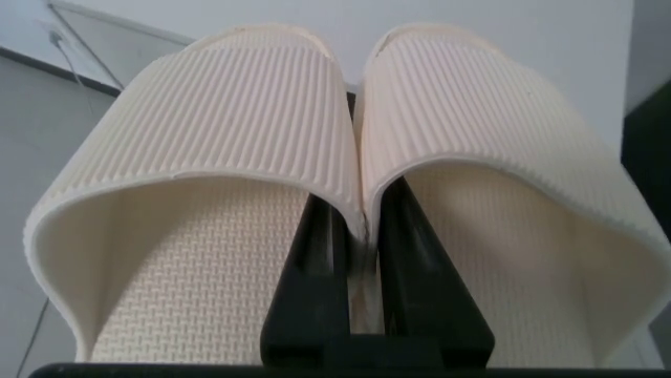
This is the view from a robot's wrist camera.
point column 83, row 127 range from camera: 1495 millimetres.
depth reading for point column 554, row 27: 381 millimetres.
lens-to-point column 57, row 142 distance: 1483 millimetres.
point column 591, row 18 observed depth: 388 millimetres.
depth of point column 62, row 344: 1077 millimetres.
